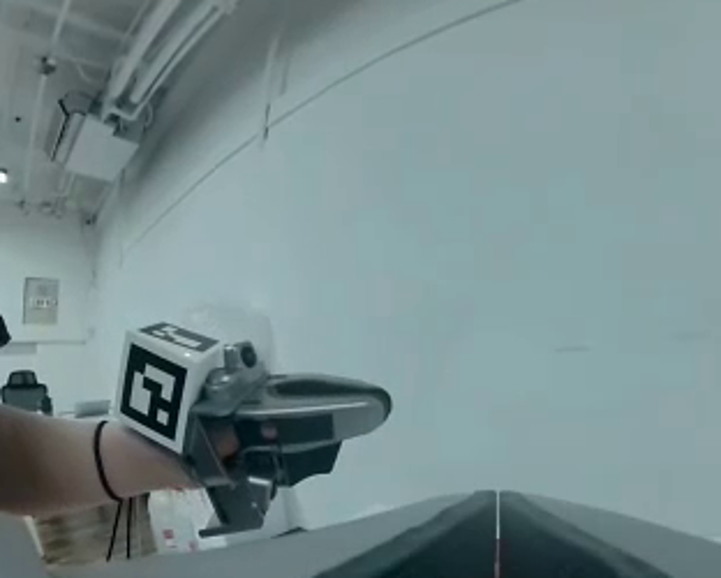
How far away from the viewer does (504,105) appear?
84.1 cm

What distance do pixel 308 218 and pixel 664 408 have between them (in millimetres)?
1246

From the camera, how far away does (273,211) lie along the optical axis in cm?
149.9

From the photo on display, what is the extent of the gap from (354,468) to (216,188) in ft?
5.162

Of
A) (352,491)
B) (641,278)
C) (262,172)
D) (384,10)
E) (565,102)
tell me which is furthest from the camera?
(262,172)

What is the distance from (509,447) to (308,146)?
4.173 ft

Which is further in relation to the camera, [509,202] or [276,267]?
[276,267]

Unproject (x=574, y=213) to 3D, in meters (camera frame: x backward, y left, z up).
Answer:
(-0.681, -0.465, 0.184)

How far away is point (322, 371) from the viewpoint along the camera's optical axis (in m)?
1.195

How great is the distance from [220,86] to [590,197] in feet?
7.807

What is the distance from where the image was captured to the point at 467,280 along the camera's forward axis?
2.799 feet

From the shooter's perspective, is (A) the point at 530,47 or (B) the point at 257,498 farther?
(A) the point at 530,47

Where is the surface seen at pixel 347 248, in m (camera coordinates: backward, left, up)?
(-1.165, 0.042, 0.128)

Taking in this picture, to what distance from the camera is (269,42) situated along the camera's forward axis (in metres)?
1.890

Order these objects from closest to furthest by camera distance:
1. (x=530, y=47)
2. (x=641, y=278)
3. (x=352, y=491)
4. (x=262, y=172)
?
(x=641, y=278)
(x=530, y=47)
(x=352, y=491)
(x=262, y=172)

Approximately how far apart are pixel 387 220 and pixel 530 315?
52.4cm

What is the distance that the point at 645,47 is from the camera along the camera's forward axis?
58.5 cm

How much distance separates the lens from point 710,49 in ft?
1.535

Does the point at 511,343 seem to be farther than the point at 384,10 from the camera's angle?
No

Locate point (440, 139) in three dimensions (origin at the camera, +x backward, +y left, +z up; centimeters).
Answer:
(-97.1, -20.5, 43.4)

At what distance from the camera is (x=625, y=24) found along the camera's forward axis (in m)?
0.626

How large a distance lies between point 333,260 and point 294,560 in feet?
3.760

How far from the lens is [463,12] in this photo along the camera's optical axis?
0.997 meters
